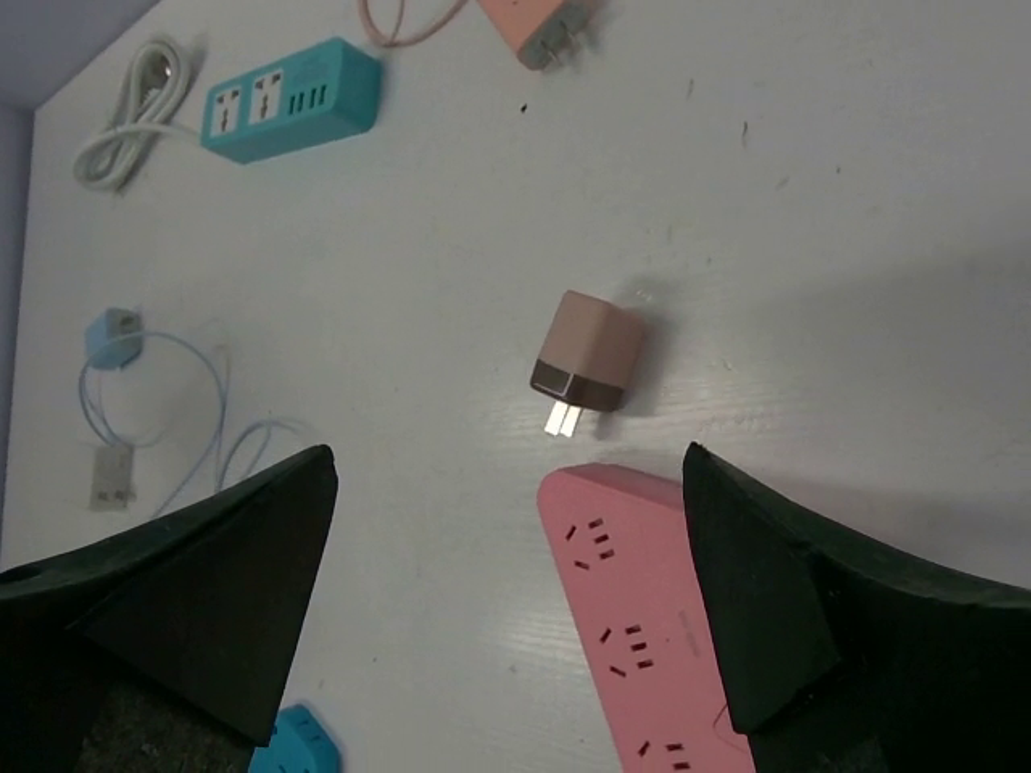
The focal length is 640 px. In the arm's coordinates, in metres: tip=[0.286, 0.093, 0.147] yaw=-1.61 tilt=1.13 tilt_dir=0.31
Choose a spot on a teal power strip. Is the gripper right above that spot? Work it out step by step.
Teal power strip: pixel (313, 97)
Spot straight below the gripper: (718, 467)
Offset right in the image ≈ -0.235 m
Offset up in the image ≈ 0.233 m
Image right, in the arm's axes = (cos(yaw), sin(yaw)) = (cos(-1.61), sin(-1.61)) = (-0.039, -0.999)
Image up, in the arm's axes = (-sin(yaw), cos(yaw)) = (0.999, -0.039)
Move = offset right × image right + offset up × image up = -0.235 × (-0.039, -0.999) + 0.233 × (0.999, -0.039) = (0.242, 0.226) m
Target = tip + move = (0.286, 0.093) + (0.242, 0.226) = (0.528, 0.319) m
Distance to move = √(0.242² + 0.226²) = 0.331 m
Lined up (within 0.02 m)? 0.331 ≥ 0.02, so no
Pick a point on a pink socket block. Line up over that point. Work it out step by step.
Pink socket block: pixel (614, 519)
Spot straight below the gripper: (718, 467)
Offset right in the image ≈ -0.028 m
Offset up in the image ≈ -0.019 m
Image right, in the arm's axes = (cos(yaw), sin(yaw)) = (cos(-1.61), sin(-1.61)) = (-0.039, -0.999)
Image up, in the arm's axes = (-sin(yaw), cos(yaw)) = (0.999, -0.039)
Move = offset right × image right + offset up × image up = -0.028 × (-0.039, -0.999) + (-0.019) × (0.999, -0.039) = (-0.018, 0.029) m
Target = tip + move = (0.286, 0.093) + (-0.018, 0.029) = (0.268, 0.122) m
Distance to move = √((-0.018)² + 0.029²) = 0.034 m
Lined up before the move (within 0.02 m)? 0.034 ≥ 0.02, so no
